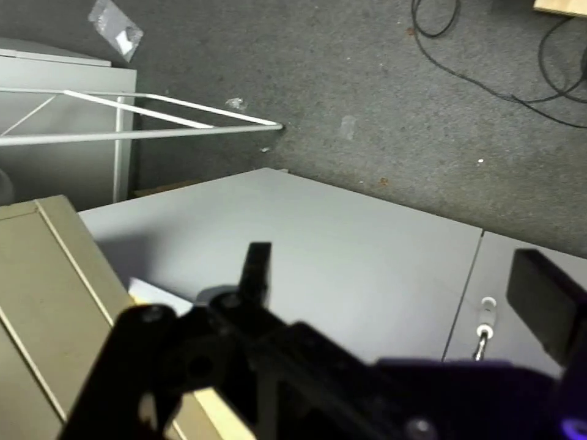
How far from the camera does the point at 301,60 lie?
1305 millimetres

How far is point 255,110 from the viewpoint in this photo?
141.4cm

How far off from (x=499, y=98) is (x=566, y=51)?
0.171 meters

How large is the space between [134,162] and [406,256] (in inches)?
47.94

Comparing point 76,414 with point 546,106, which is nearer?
point 76,414

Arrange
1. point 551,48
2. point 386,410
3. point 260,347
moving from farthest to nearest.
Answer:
1. point 551,48
2. point 260,347
3. point 386,410

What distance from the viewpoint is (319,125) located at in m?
1.326

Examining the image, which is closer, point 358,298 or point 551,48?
point 358,298

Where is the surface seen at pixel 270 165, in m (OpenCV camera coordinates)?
(-0.074, -0.176, 1.439)

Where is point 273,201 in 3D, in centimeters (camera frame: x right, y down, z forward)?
(-4.6, -4.0, 99.4)

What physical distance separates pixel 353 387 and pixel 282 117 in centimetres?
134.3

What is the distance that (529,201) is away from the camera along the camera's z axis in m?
1.150

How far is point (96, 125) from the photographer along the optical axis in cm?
147.2

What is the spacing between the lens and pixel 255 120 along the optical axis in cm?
138.6

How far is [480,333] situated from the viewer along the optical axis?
554mm

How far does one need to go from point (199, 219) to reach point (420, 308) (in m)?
0.412

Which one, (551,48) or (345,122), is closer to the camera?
(551,48)

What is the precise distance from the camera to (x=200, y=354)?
0.373 feet

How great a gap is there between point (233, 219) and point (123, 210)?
192 millimetres

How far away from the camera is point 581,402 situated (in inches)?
2.91

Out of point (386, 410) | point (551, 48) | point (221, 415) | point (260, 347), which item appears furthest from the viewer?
point (551, 48)

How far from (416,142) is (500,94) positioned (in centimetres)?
23.1

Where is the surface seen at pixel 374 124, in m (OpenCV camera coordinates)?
(0.226, -0.267, 1.251)
